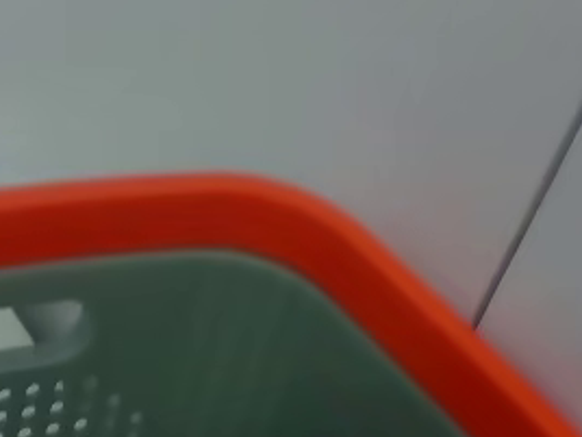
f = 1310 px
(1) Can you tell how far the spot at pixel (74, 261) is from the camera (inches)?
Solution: The spot at pixel (74, 261) sits about 15.5 inches away.
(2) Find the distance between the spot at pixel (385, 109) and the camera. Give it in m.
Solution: It's roughly 0.412 metres from the lens.
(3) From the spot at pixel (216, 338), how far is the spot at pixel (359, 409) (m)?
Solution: Approximately 0.055 metres.
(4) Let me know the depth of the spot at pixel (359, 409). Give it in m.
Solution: Around 0.415 metres.
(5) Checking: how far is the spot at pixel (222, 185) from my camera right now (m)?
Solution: 0.408 metres, roughly.
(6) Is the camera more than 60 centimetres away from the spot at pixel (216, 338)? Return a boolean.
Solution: False
